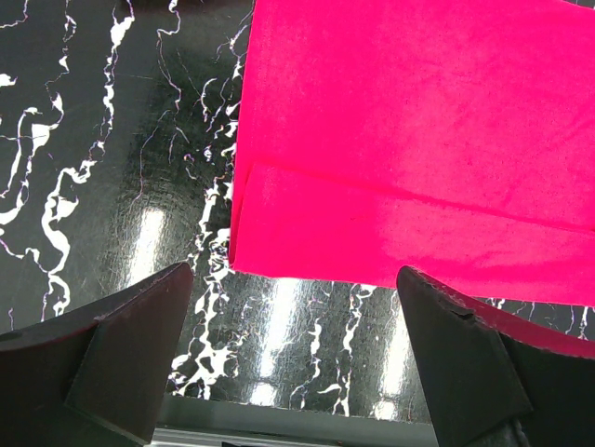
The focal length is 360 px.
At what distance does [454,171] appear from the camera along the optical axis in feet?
1.23

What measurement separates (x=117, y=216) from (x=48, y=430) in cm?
26.4

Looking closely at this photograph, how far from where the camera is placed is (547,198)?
402 millimetres

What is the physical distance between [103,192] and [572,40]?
1.696 feet

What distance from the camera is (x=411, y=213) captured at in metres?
0.36

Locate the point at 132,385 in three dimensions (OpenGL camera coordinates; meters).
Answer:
(-0.045, -0.043, -0.098)

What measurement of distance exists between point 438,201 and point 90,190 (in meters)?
0.33

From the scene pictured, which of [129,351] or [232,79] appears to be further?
[232,79]

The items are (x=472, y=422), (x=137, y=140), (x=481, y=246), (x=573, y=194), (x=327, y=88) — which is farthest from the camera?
(x=573, y=194)

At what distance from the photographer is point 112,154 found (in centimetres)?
30.4

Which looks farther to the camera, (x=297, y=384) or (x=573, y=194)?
(x=573, y=194)

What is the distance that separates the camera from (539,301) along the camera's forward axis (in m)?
0.40

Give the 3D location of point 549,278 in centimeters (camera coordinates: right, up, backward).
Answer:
(28.2, -5.8, -40.3)

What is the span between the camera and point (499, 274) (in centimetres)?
38.7

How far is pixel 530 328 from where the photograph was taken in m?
0.08

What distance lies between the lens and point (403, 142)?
36.2cm

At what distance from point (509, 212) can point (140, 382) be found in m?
0.40

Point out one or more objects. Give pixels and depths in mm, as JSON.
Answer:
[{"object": "table", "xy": [112, 186], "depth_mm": 305}]
